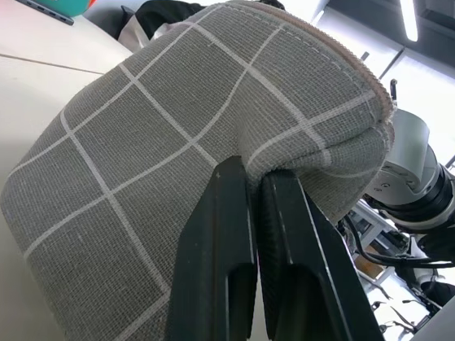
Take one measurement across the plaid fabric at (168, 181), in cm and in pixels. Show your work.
Real size ≈ 12.3 cm
Endpoints: (34, 273), (353, 57)
Apparent size = √((353 − 34)² + (273 − 57)²) = 385 px
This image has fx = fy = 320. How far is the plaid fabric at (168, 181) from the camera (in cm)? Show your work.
Depth = focal length × real size ÷ apparent size = 320 × 12.3 ÷ 385 = 10.2 cm
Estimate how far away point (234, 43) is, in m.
0.12
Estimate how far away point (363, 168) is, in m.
0.10
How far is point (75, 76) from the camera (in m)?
0.37
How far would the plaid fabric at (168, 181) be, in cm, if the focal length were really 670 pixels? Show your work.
Depth = focal length × real size ÷ apparent size = 670 × 12.3 ÷ 385 = 21.4 cm
